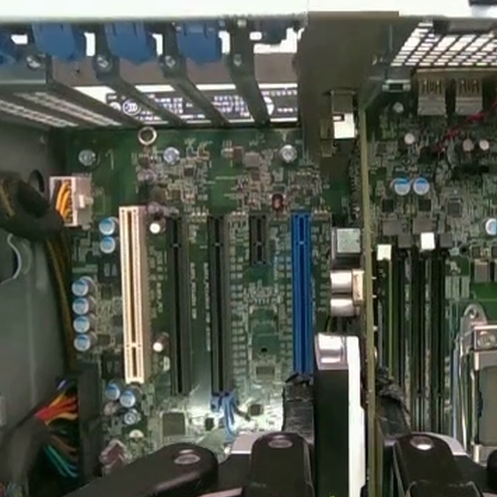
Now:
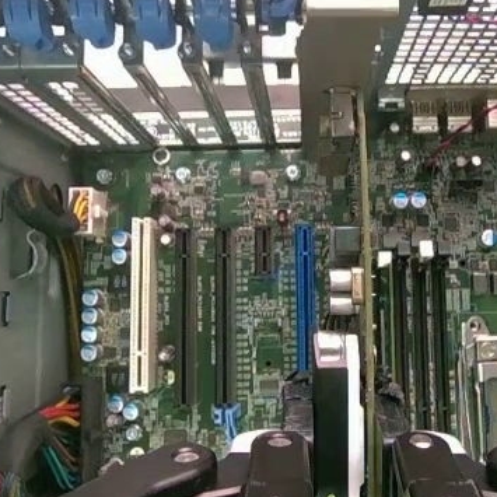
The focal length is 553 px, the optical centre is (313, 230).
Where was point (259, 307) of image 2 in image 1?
[254, 294]
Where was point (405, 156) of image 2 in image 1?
[408, 139]
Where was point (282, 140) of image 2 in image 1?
[276, 119]
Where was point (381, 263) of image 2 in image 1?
[380, 257]
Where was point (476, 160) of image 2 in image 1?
[484, 144]
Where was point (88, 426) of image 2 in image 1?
[86, 417]
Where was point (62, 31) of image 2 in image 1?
[24, 40]
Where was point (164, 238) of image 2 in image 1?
[154, 227]
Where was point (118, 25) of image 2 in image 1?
[88, 34]
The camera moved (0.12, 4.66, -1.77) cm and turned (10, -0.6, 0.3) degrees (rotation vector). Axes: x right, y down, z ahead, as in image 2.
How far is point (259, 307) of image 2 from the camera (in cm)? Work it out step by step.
Same point in image 1: (254, 294)
Lens distortion: small
Without the rotation = (254, 294) rotated by (-10, 0.6, -0.3) degrees = (258, 395)
Parallax in y = 395 − 307 = 88 px
Pixels from centre = 395 − 230 = 165 px
Depth = (focal length × move down − pixels from centre × move ahead) ÷ parallax = (553 × 4.66 − 165 × (-1.77)) ÷ 88 = (2576.98 − (-292.05)) ÷ 88 = 2869.03 ÷ 88 = 32.6 cm
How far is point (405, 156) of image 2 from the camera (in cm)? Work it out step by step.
Same point in image 1: (408, 139)
Lens distortion: small
Without the rotation = (408, 139) rotated by (-10, 0.6, -0.3) degrees = (412, 236)
Parallax in y = 236 − 156 = 80 px
Pixels from centre = 236 − 230 = 6 px
Depth = (focal length × move down − pixels from centre × move ahead) ÷ parallax = (553 × 4.66 − 6 × (-1.77)) ÷ 80 = (2576.98 − (-10.62)) ÷ 80 = 2587.6 ÷ 80 = 32.3 cm
